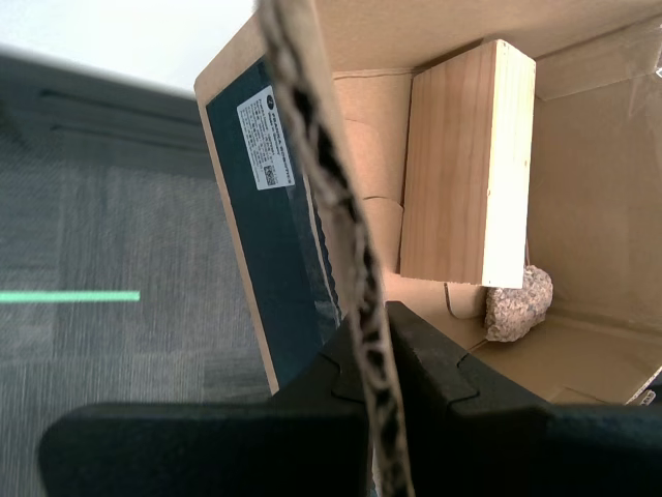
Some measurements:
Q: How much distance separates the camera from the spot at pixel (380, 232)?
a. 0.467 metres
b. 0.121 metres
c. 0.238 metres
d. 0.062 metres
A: c
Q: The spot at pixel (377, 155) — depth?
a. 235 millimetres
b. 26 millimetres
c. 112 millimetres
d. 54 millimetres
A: a
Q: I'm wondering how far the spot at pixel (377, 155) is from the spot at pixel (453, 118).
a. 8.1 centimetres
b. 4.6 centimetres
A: b
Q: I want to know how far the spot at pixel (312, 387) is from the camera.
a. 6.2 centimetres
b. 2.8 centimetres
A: a
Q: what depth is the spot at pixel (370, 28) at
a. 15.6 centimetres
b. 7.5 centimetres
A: a
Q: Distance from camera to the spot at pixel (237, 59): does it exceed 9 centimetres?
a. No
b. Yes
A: b
